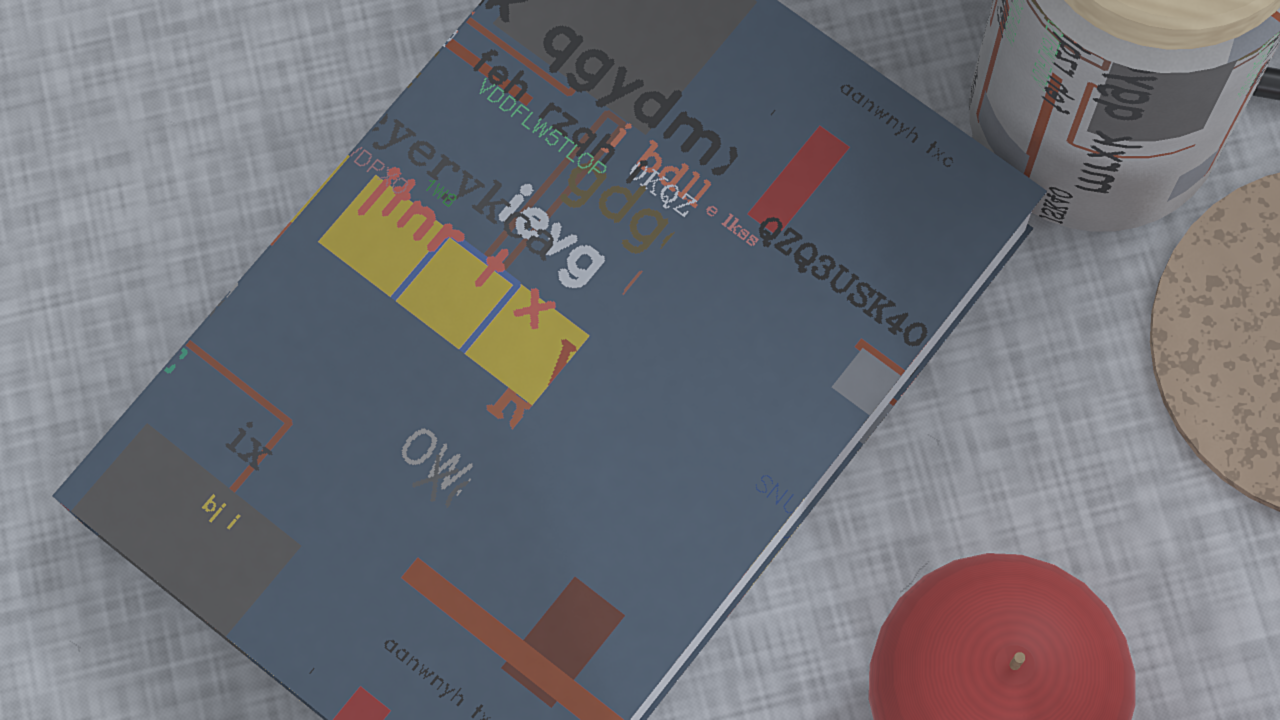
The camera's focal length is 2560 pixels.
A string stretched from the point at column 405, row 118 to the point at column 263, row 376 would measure 3.1 in.
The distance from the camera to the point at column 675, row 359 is 25.9 in.
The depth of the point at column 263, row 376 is 26.0 in.
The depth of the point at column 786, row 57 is 26.8 in.
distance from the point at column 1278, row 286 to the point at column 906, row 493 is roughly 4.5 in
